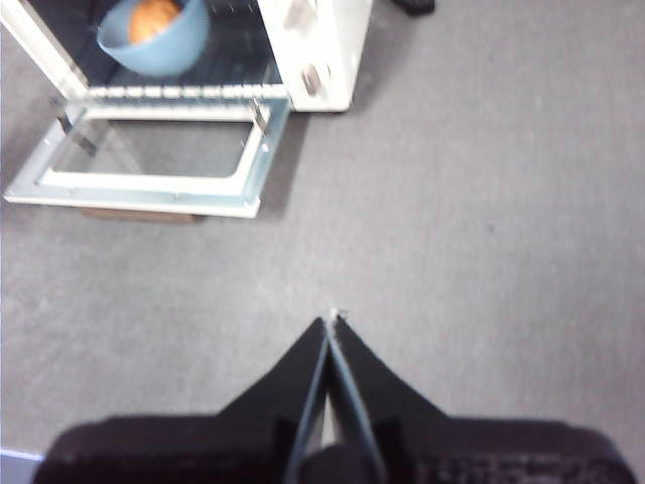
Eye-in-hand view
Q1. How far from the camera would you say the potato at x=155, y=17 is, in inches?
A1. Along the camera's viewing axis, the potato at x=155, y=17 is 18 inches out.

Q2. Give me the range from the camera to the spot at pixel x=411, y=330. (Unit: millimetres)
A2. The spot at pixel x=411, y=330 is at a depth of 393 millimetres.

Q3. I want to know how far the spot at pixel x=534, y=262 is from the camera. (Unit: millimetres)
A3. The spot at pixel x=534, y=262 is at a depth of 406 millimetres.

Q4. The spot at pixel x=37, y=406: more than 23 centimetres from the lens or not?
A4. yes

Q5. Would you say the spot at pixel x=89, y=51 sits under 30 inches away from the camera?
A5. yes

